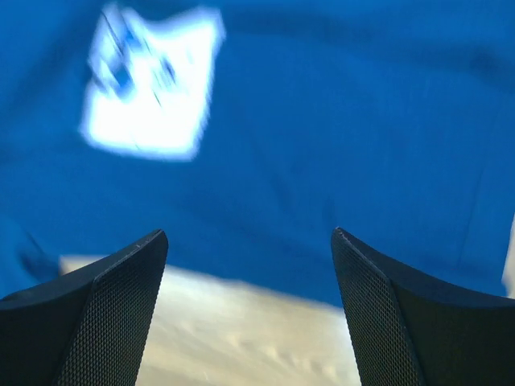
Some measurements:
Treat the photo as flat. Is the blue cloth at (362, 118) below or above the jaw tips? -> above
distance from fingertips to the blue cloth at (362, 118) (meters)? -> 0.17 m
